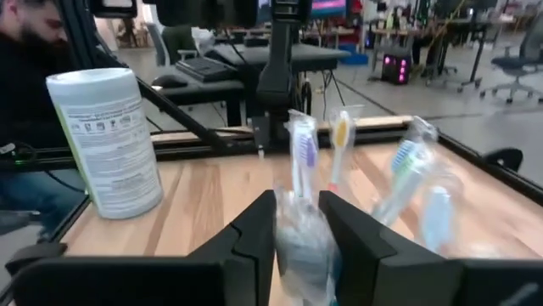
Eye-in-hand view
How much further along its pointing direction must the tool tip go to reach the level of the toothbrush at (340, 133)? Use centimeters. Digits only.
12.5

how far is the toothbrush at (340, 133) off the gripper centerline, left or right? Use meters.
0.046 right

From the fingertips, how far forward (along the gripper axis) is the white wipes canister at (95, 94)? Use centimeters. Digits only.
25.8

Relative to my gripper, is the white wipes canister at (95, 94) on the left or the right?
left

